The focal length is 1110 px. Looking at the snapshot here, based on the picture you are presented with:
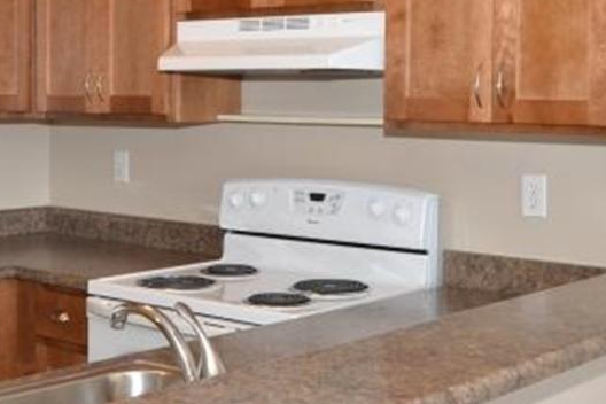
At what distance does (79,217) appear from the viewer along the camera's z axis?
4134mm

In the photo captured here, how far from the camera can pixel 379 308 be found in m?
2.76

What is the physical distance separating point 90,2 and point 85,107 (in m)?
0.35

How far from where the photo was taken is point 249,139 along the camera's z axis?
142 inches

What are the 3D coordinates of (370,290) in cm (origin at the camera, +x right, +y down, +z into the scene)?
(18, 24, 302)

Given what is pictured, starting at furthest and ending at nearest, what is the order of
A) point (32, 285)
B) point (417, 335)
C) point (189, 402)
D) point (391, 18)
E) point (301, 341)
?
point (32, 285) > point (391, 18) > point (301, 341) > point (417, 335) > point (189, 402)

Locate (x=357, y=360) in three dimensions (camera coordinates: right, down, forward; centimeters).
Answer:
(7, 22, 153)

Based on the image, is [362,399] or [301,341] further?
[301,341]

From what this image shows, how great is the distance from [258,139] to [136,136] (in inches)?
22.9

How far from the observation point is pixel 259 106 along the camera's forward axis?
11.8 feet

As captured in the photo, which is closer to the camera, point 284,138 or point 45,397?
point 45,397

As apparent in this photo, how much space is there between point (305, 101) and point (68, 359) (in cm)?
108

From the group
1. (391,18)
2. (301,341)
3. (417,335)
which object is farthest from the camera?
(391,18)

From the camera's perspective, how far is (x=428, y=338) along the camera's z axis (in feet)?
5.55

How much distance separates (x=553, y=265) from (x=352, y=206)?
1.92 ft

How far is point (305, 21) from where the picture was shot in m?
3.01

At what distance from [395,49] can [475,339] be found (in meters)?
1.30

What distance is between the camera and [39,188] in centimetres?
424

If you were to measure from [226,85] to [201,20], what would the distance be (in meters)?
0.36

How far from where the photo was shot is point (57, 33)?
3705 millimetres

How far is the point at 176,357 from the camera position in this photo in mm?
1960

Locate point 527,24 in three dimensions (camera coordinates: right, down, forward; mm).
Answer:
(526, -418, 2633)
